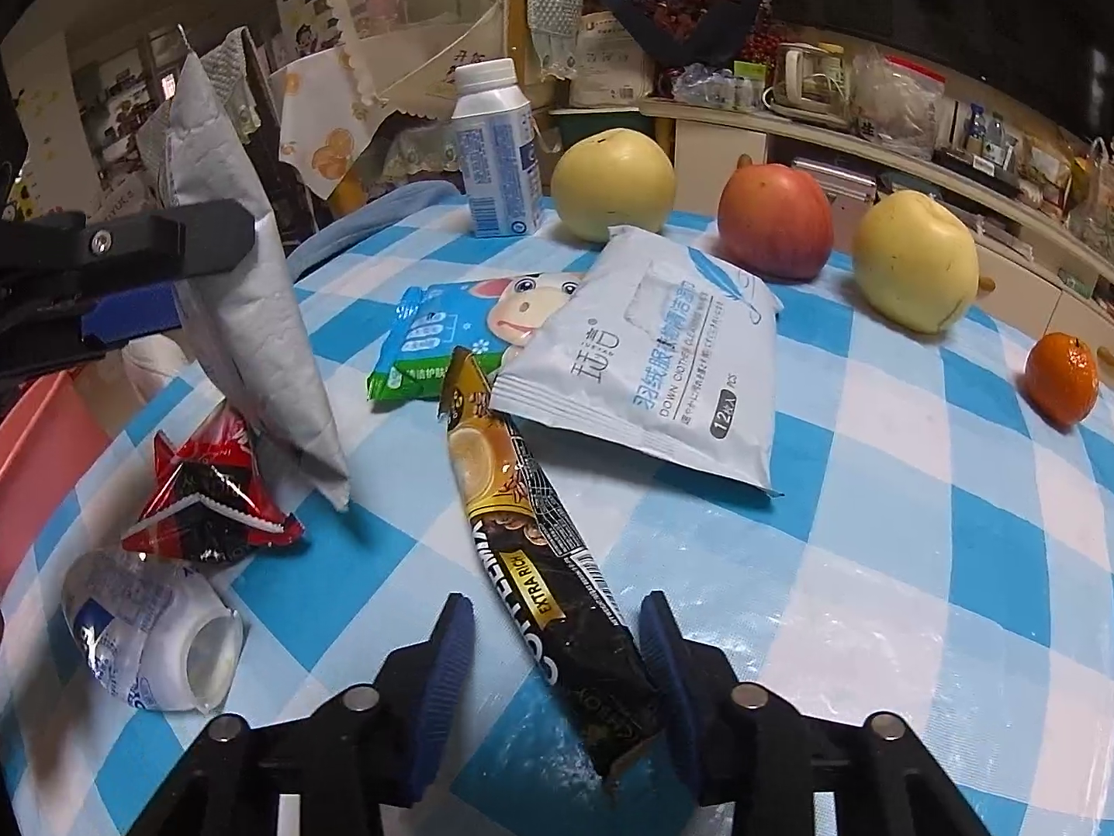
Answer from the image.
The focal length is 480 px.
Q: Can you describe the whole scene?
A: A table with a blue and white checked cloth holds a stick of coffee mix, packs of wipes, a red and black wrapper, several fruits and plastic bottles. Black gripper fingers stand around the coffee stick, and another black gripper at the left holds a white packet. Behind the table is a cluttered room with a counter holding a glass jug, bags and small bottles.
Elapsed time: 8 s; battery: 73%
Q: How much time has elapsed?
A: 8 s
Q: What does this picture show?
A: A gripper reaches toward a coffee mix stick on a checked tablecloth, with fruit, packets and bottles around it.
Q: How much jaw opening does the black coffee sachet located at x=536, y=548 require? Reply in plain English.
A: About 2.8cm, judging by the image.
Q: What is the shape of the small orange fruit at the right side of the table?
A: Round
